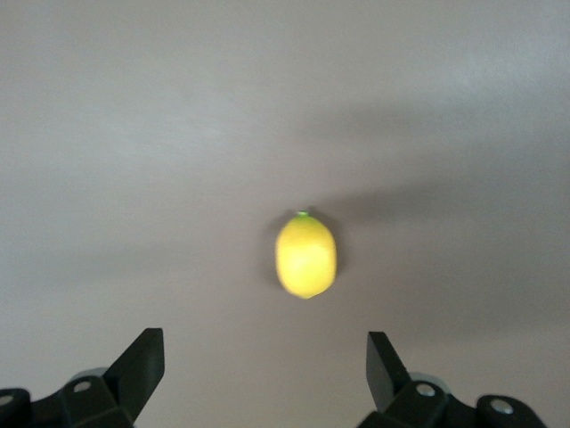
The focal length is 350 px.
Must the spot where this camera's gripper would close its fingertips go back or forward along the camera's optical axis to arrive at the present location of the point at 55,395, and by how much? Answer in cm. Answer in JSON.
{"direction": "back", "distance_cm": 6.0}

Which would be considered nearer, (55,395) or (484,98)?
(55,395)

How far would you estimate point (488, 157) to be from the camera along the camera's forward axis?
0.372 m

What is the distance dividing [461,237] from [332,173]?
168 mm

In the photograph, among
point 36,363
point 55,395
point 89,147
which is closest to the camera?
point 55,395

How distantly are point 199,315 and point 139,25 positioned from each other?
0.328m

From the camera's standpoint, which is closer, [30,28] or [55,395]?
[55,395]

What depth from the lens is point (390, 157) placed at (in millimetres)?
374

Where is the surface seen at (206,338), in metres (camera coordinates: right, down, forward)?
(-0.103, 0.152, 0.436)

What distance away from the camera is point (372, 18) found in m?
0.341

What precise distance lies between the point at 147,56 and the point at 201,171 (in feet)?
0.423

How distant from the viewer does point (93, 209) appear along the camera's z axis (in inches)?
15.60

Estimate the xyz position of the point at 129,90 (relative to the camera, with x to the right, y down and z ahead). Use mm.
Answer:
(-167, -135, 363)

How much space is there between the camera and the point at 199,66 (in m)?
0.356

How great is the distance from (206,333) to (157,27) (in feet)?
1.149

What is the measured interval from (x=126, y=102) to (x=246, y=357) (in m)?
0.332

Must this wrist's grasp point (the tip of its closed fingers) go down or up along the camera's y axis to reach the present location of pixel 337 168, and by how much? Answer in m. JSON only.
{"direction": "up", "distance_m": 0.116}

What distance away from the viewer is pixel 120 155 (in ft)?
1.247

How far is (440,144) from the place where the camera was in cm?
37.0

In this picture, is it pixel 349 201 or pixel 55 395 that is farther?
pixel 349 201

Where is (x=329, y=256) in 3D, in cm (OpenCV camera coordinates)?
(4.2, 3.9, 35.3)

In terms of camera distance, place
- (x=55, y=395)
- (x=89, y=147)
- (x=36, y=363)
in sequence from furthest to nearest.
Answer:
(x=36, y=363)
(x=89, y=147)
(x=55, y=395)

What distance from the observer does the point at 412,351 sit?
433 millimetres

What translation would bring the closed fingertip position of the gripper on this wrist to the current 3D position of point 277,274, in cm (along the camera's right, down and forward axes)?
(-0.2, 0.5, 24.8)

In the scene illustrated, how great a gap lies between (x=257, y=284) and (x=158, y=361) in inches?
10.72

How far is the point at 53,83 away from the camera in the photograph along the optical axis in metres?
0.363

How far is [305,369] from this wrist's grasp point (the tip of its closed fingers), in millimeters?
311
